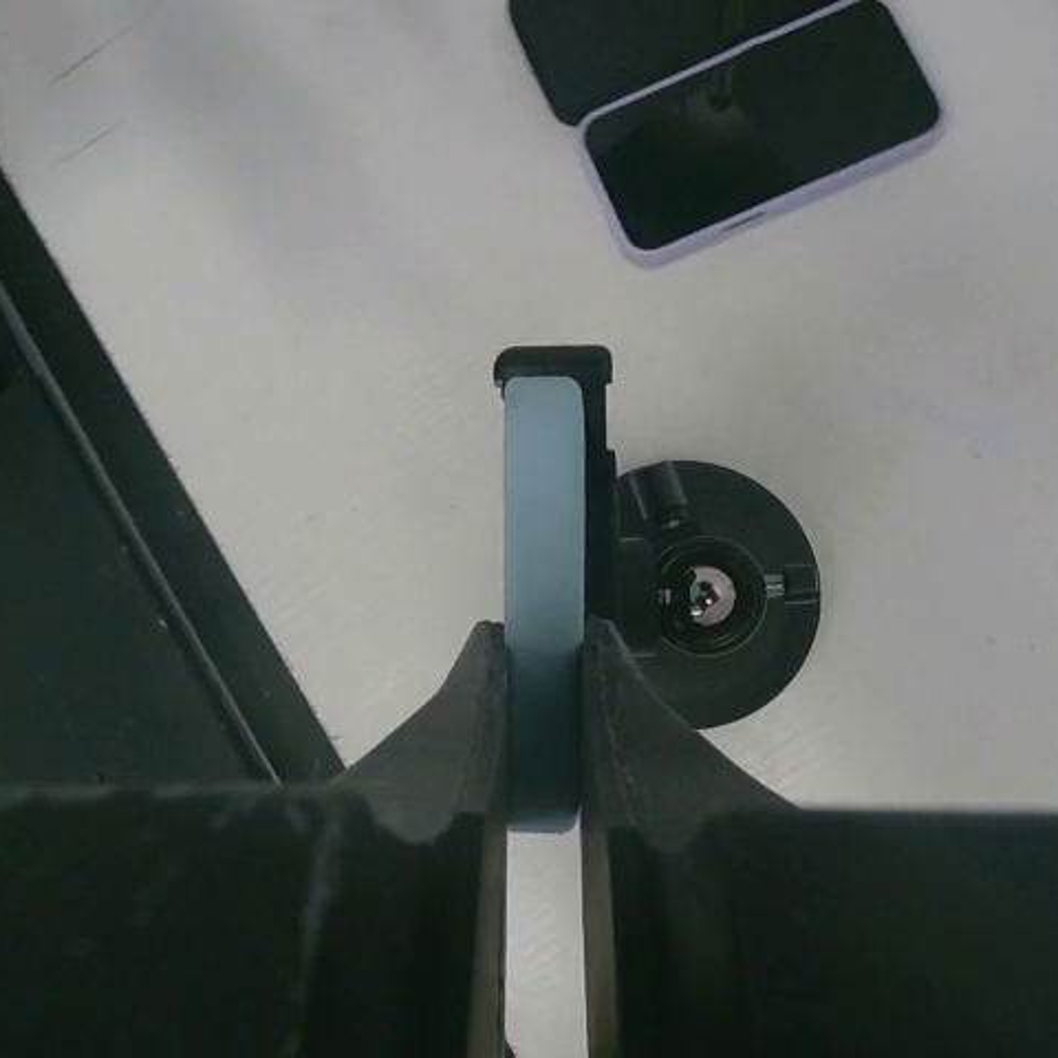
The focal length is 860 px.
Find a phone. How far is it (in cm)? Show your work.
Pixel: (823, 100)
Opposite edges: (602, 199), (915, 62)
Size in pixels = √((915 − 602)² + (199 − 62)²) = 342 px
Physical size ≈ 14.7 cm
Depth = focal length × physical size ÷ size in pixels = 860 × 14.7 ÷ 342 = 37.0 cm
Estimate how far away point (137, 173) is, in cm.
41.6
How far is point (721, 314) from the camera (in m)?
0.377
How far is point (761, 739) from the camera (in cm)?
35.8
